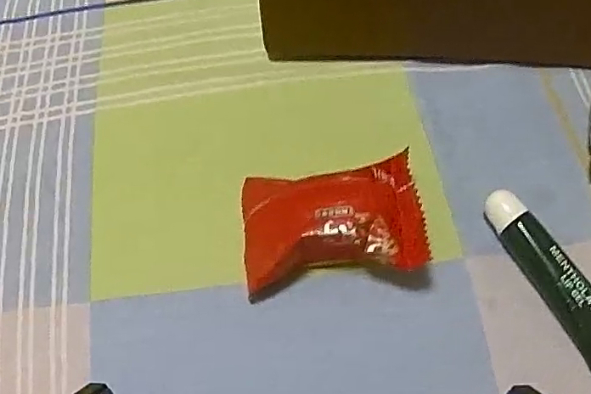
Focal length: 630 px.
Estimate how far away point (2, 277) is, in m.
0.242
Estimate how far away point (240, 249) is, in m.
0.248
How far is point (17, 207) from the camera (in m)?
0.258
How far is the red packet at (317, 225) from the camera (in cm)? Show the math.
Actual size ≈ 6.6 cm
Edges: (245, 238), (421, 207)
Size in the image = √((421 - 245)² + (238 - 207)²) = 179 px
Distance = focal length · actual size / size in the image = 630 · 6.6 / 179 = 23.2 cm
